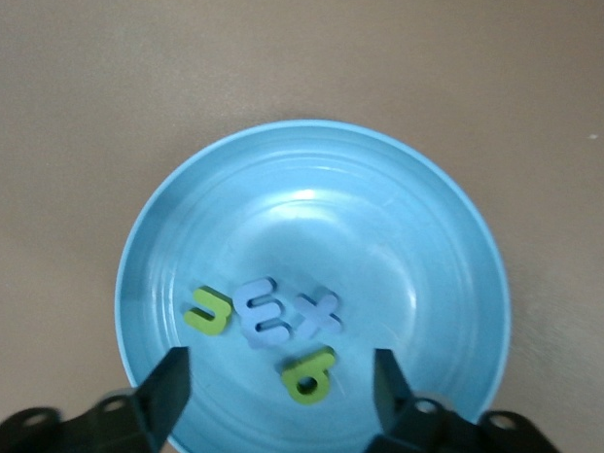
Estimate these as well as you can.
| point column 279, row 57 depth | 20.6 cm |
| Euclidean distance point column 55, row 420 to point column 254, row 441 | 13.5 cm |
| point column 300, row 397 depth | 20.7 cm |
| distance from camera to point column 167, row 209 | 19.9 cm |
